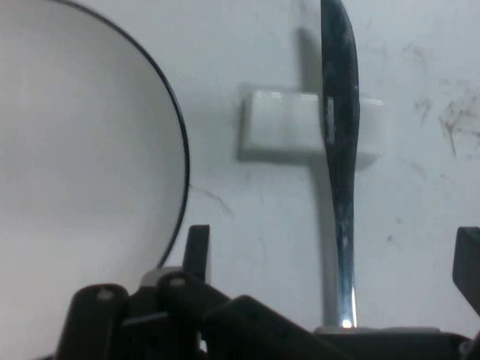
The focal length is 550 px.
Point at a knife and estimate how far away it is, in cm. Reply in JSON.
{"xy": [338, 42], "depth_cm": 27.2}
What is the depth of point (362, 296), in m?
0.276
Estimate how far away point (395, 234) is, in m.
0.282
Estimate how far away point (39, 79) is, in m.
0.277
